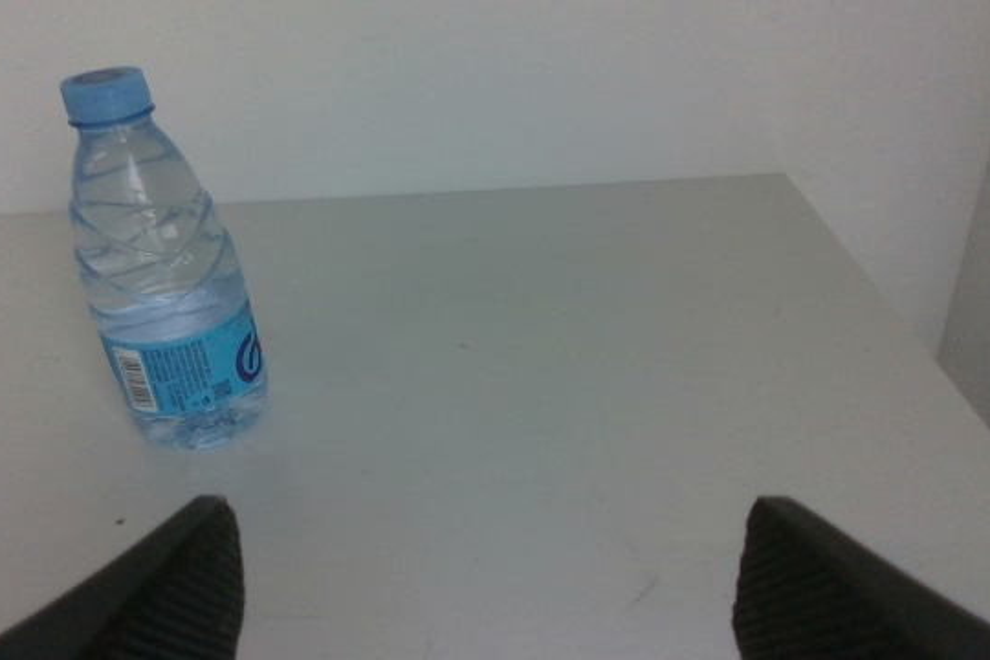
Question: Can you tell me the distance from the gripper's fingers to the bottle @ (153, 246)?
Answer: 257 millimeters.

